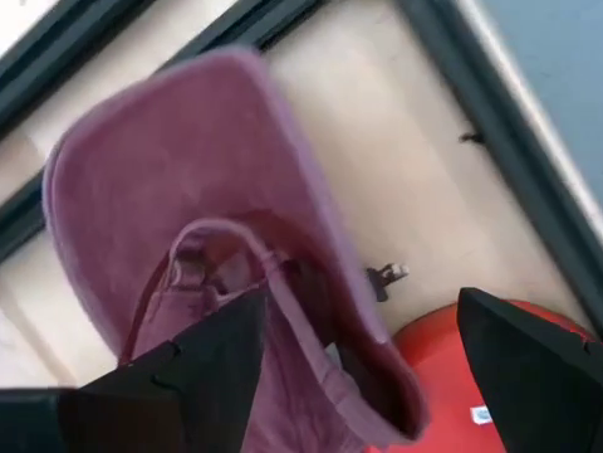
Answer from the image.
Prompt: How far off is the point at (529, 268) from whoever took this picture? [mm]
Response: 205 millimetres.

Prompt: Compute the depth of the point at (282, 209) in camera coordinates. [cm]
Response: 19.4 centimetres.

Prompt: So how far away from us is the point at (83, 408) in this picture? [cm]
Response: Somewhere near 4.0 centimetres.

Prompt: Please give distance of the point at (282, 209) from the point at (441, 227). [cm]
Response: Looks like 8.6 centimetres.

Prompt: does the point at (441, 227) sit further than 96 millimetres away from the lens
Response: yes

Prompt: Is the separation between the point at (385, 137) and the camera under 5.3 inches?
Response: no

